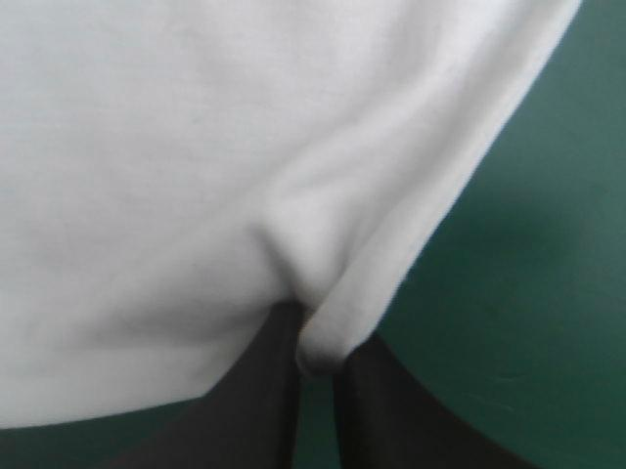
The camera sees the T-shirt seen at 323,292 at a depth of 113 millimetres.
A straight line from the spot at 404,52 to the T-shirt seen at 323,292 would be 56 millimetres long.
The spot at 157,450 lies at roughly 62 millimetres from the camera.
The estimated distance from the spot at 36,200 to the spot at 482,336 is 112 millimetres.
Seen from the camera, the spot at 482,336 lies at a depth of 119 millimetres.
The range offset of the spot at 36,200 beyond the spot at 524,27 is 21 millimetres.
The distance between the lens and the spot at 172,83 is 104 millimetres.
